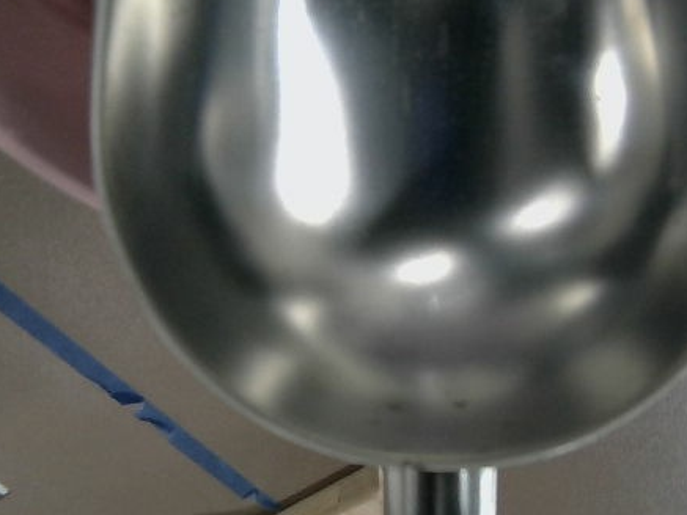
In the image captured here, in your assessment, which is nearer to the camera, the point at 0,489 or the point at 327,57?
the point at 327,57

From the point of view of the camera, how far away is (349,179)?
0.116 metres

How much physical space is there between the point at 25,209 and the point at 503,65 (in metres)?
0.184

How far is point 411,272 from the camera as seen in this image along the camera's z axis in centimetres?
11.5

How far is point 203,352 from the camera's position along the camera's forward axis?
12.1 centimetres

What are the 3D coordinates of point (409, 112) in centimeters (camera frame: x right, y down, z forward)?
(1.0, -2.3, 11.5)

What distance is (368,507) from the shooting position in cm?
31.2

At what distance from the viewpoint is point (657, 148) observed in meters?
0.121

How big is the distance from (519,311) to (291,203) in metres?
0.040

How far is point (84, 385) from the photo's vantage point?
28.9 cm

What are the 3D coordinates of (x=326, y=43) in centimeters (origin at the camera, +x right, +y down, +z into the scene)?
(-0.3, -3.4, 11.8)

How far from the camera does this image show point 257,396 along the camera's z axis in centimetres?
11.8

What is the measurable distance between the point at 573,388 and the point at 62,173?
0.322 feet

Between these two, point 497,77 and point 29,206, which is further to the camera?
point 29,206

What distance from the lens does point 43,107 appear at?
0.471 feet

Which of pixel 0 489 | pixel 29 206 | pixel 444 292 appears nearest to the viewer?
pixel 444 292

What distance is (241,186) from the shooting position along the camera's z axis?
121 mm

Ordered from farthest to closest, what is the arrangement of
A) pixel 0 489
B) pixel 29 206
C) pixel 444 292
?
1. pixel 0 489
2. pixel 29 206
3. pixel 444 292

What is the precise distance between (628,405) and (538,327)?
2.3 centimetres

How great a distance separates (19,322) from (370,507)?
161 mm

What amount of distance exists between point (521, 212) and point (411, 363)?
3.0 centimetres

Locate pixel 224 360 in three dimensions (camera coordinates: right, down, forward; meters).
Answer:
(-0.020, 0.017, 0.120)

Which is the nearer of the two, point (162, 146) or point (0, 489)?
point (162, 146)
